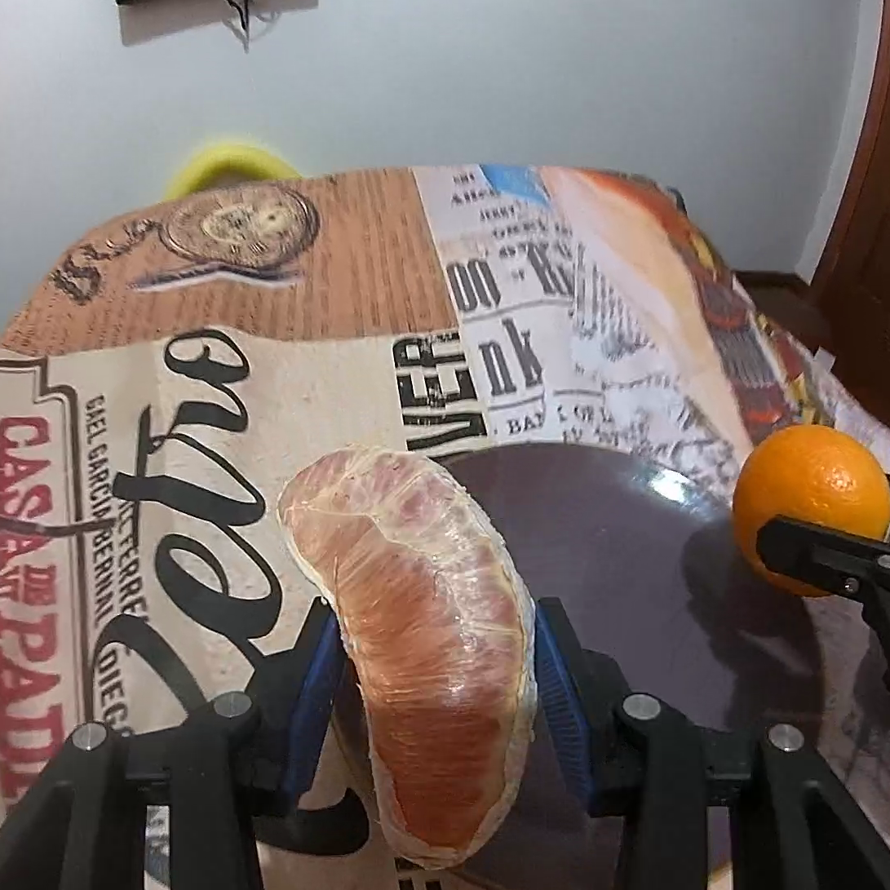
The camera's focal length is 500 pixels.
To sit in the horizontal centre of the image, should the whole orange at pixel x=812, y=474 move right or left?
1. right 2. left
2

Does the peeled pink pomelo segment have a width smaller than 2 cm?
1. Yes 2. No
2

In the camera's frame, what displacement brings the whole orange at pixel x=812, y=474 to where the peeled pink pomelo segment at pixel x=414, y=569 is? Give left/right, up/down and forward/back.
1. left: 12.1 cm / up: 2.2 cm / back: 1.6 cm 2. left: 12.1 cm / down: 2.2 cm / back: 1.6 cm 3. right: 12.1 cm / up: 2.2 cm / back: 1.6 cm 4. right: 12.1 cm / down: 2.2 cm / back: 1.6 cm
2

